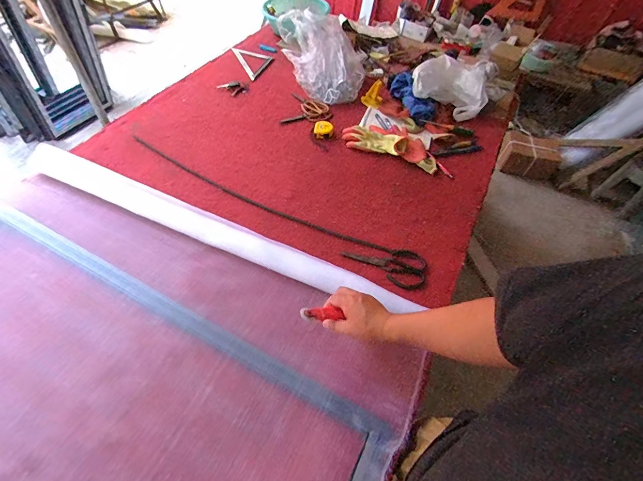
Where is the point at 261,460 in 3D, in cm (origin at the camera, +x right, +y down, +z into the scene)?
(-11.1, 40.7, 62.5)

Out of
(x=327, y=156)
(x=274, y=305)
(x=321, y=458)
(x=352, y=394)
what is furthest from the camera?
(x=327, y=156)

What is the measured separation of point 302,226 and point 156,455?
1.983ft

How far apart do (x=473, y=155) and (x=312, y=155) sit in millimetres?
593

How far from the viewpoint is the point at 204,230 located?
35.02 inches

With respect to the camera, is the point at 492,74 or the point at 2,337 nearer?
the point at 2,337

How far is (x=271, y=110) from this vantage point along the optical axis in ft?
4.199

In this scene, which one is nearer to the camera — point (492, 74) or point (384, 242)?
point (384, 242)

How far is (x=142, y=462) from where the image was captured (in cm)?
61.5

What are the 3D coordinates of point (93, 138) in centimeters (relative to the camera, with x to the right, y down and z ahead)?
(-76.0, -34.1, 113.2)

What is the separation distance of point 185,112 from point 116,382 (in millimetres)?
951

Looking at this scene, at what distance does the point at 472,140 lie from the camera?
127.7 cm

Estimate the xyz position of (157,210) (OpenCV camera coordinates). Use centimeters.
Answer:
(-44.6, -8.1, 92.5)

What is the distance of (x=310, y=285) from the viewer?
2.737ft

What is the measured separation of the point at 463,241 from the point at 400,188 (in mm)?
262

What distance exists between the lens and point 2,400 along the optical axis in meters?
0.648

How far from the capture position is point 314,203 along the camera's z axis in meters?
1.021

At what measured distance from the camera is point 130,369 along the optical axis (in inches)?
27.76

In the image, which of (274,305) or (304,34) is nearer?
(274,305)

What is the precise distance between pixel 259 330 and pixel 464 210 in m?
0.706

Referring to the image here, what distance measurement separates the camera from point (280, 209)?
39.27 inches

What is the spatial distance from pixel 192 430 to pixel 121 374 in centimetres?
19.6

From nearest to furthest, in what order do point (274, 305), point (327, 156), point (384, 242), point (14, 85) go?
point (274, 305) < point (384, 242) < point (327, 156) < point (14, 85)
